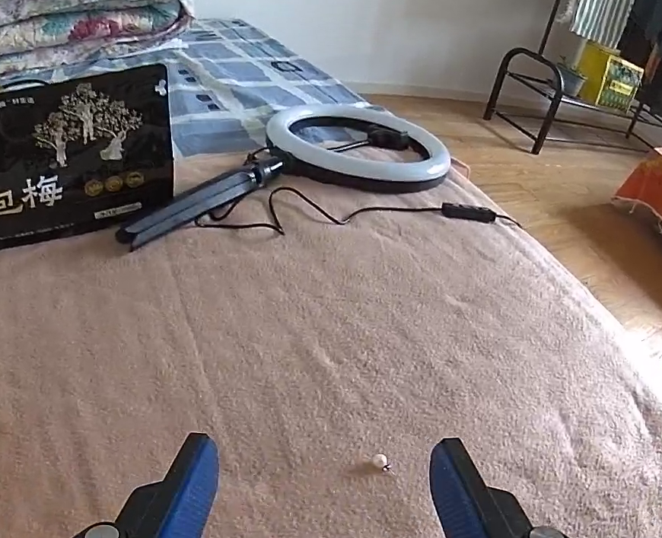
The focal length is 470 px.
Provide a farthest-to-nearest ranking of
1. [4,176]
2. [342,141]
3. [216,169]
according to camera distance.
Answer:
[342,141] → [216,169] → [4,176]

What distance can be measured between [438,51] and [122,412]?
2014 millimetres

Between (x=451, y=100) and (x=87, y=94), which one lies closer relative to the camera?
(x=87, y=94)

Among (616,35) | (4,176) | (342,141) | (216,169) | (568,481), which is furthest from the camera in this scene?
(616,35)

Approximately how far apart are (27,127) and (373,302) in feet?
1.116

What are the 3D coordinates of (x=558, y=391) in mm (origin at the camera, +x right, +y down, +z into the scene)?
(194, 99, 355)

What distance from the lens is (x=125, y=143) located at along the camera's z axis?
37.9 cm

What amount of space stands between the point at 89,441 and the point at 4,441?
63 mm

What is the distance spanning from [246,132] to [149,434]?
1.613 ft

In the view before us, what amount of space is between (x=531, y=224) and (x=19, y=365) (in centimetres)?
129.0

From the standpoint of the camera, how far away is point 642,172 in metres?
1.392

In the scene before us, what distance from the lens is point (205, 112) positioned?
700 millimetres

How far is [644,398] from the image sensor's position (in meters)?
0.370

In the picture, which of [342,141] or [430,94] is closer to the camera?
[342,141]

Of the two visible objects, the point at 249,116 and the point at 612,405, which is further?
the point at 249,116

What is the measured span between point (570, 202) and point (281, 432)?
149.9 cm

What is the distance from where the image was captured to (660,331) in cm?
101.5

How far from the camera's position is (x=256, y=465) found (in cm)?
26.7

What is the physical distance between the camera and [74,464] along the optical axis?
0.238m

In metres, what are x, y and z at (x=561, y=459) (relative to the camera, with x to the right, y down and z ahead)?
(0.176, 0.139, 0.304)

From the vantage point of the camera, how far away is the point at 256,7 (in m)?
1.438

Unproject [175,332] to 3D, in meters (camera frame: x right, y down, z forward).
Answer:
(-0.116, 0.046, 0.336)

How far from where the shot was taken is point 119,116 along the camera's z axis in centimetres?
36.8
